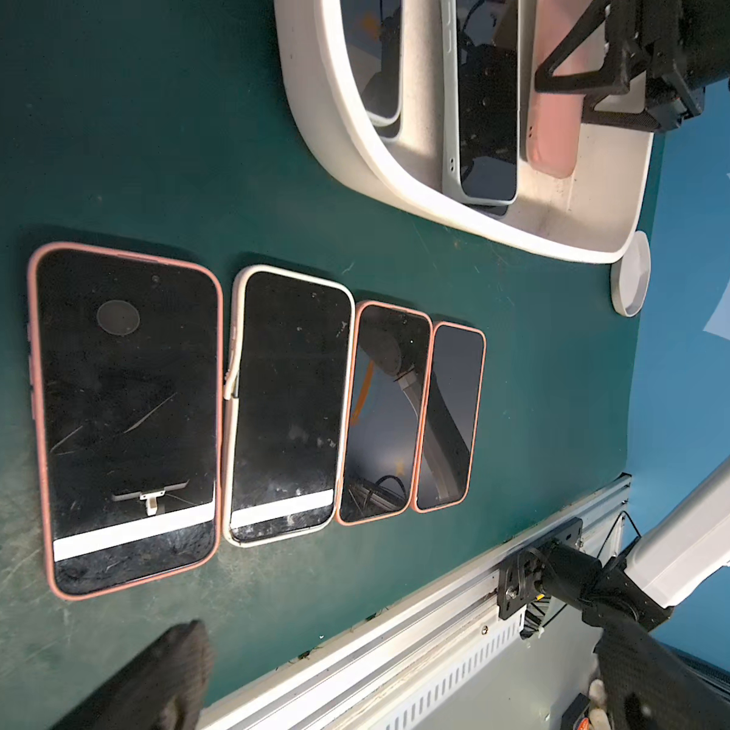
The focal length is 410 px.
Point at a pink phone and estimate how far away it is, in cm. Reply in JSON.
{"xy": [456, 343], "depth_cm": 34.7}
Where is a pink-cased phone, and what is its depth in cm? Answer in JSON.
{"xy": [46, 249], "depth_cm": 16.4}
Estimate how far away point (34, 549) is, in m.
0.18
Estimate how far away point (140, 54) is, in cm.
17.9
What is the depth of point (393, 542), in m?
0.34
